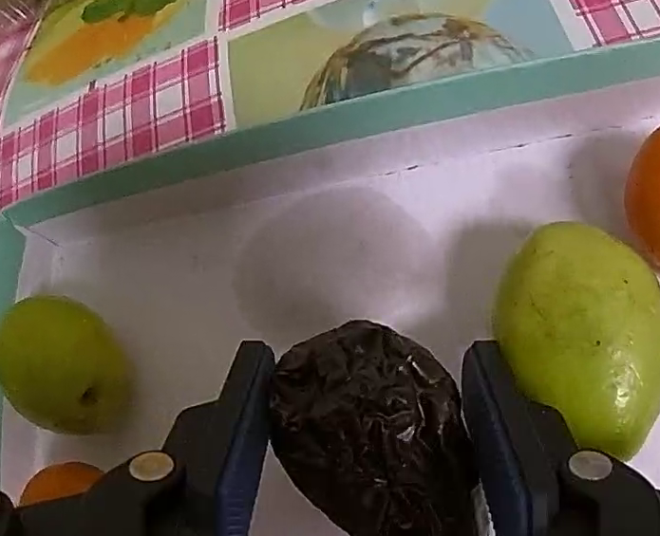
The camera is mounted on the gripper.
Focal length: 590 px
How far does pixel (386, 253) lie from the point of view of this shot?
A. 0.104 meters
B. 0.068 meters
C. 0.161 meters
C
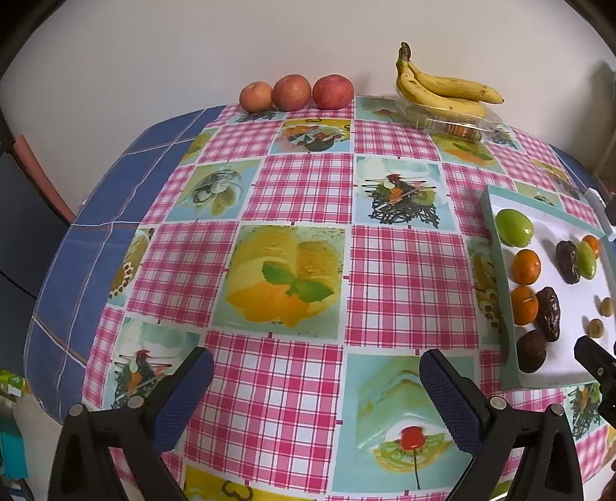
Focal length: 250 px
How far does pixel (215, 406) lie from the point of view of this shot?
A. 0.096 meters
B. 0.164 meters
B
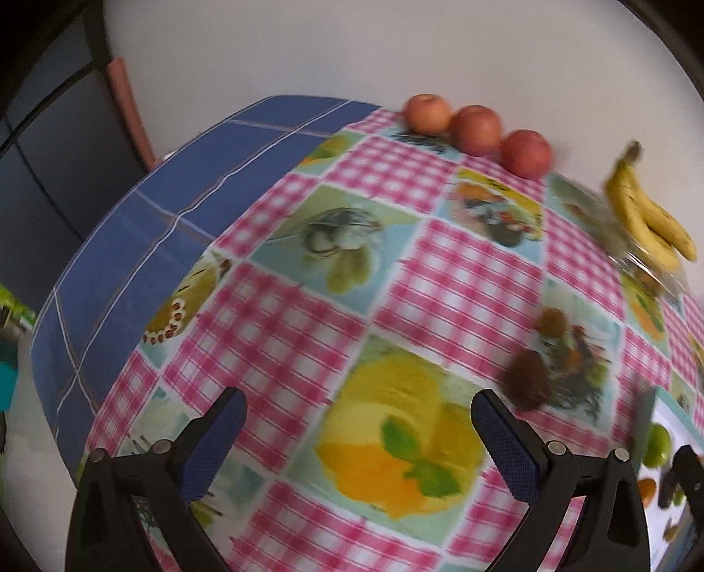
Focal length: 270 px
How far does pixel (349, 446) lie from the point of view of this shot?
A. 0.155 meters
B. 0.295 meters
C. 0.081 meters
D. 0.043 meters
A
